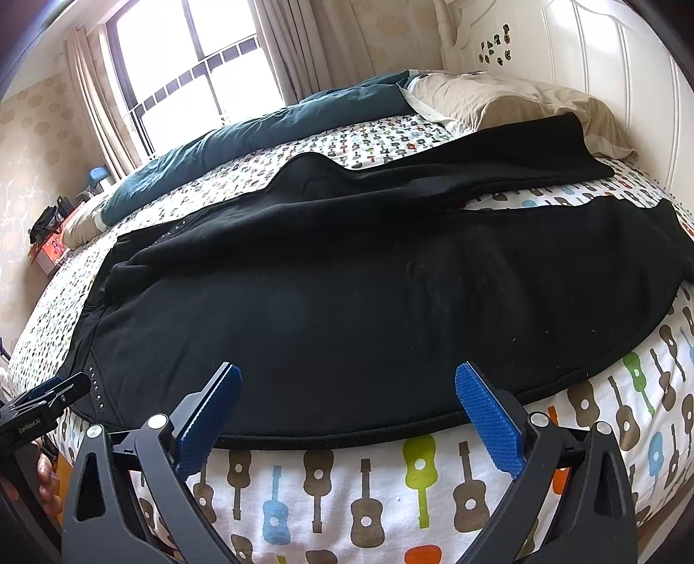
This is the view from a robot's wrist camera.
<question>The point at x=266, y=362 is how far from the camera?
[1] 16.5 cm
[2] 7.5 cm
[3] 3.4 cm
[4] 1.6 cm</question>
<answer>1</answer>
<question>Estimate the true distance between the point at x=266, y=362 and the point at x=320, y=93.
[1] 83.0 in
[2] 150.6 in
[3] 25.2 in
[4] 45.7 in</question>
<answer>4</answer>
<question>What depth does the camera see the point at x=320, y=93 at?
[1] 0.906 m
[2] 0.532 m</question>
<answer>1</answer>
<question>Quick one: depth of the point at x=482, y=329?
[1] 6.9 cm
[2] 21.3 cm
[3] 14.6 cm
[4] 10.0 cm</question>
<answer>3</answer>
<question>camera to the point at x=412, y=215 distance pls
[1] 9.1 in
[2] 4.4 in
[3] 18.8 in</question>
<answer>1</answer>
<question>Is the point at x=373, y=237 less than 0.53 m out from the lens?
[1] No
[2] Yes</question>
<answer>2</answer>
